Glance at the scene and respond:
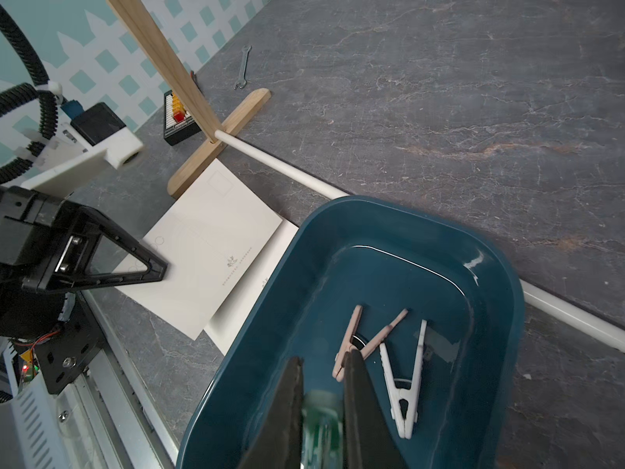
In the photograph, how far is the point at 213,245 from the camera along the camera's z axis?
27.0cm

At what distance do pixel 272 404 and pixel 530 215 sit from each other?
0.28 meters

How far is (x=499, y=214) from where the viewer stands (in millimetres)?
250

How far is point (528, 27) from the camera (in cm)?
34.1

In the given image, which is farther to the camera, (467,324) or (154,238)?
(154,238)

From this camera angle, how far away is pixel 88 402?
0.30 metres

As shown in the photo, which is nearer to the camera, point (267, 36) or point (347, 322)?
point (347, 322)

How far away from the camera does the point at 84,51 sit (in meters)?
0.49

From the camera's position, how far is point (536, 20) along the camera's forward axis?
0.34 meters

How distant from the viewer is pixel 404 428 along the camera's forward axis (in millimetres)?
194

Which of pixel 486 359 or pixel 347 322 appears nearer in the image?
pixel 486 359

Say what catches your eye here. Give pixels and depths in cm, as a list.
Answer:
- blue tray [416, 244]: 23.8 cm

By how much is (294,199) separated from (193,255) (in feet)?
0.44

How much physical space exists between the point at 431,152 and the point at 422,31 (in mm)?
235

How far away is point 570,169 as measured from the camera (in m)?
0.25

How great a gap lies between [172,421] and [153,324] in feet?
0.34

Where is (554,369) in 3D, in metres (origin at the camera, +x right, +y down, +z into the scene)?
(0.177, 0.092, 0.190)

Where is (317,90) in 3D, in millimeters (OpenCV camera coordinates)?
(9, -216, 416)
